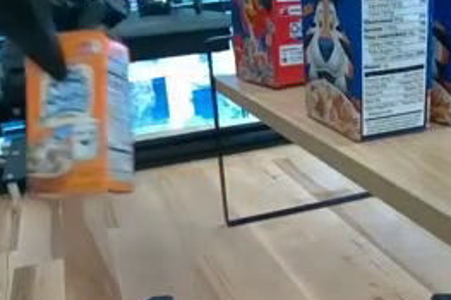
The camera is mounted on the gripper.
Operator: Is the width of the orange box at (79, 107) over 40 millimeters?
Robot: yes
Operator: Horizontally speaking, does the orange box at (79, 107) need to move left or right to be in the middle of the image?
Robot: right
